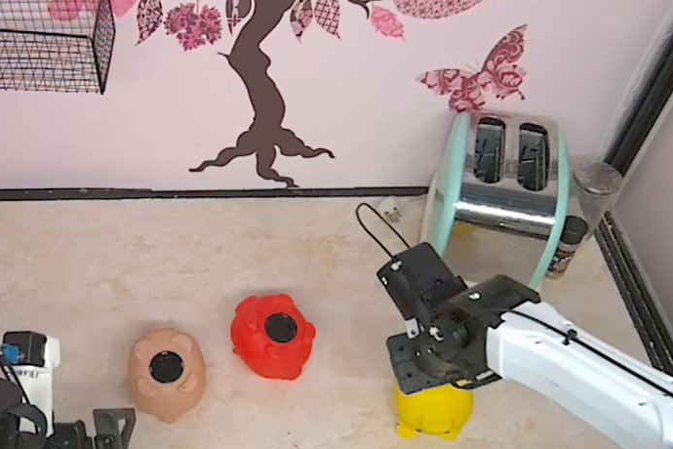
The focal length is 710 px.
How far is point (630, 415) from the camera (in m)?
0.505
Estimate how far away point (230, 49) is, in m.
1.082
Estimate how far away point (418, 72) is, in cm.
113.0
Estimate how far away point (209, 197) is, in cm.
123.9
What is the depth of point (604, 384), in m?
0.527
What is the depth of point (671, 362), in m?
1.078
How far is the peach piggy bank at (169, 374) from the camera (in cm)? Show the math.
True span ≈ 12.9 cm
Opposite edges: (169, 326), (169, 422)
Span in the image = 422 - 326 = 96 px
Depth = focal length × true span / span in the image = 710 × 12.9 / 96 = 95.4 cm
